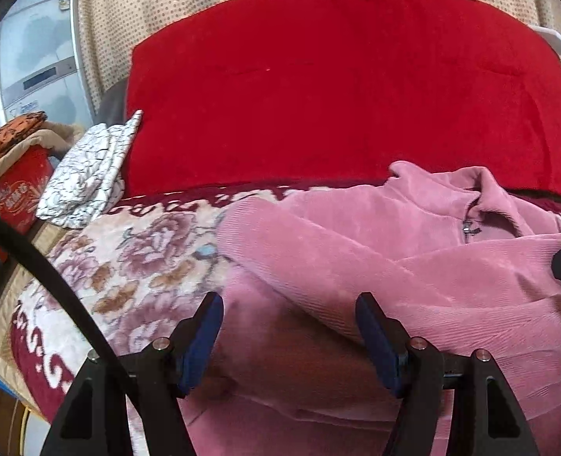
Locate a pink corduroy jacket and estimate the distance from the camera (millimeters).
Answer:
[386, 246], 204 millimeters

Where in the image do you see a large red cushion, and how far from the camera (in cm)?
[339,94], 37.9 cm

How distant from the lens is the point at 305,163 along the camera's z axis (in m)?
0.40

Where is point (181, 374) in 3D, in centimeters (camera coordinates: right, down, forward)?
(-3.3, 4.8, 6.2)

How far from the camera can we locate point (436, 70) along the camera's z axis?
31.4cm

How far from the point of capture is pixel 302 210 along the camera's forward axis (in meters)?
0.23

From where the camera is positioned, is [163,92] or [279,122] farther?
[163,92]

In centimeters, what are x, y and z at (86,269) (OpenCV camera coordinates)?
(-31.0, 6.3, 28.3)

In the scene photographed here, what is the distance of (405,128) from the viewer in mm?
350

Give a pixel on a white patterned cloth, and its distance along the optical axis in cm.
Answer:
[90,171], 42.9 cm

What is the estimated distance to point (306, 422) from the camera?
0.11 m

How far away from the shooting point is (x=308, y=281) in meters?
0.14

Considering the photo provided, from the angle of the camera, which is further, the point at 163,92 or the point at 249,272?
the point at 163,92

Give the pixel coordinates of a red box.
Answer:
(15,191)

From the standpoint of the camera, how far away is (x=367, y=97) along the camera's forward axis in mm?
365

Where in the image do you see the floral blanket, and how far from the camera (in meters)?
(132,261), 0.277 meters

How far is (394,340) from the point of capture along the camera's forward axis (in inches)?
2.87

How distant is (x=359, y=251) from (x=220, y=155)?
14.85 inches

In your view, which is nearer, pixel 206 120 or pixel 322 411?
pixel 322 411

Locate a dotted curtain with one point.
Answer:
(210,0)

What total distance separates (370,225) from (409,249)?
48mm

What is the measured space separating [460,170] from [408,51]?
280mm

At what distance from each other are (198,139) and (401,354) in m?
0.50
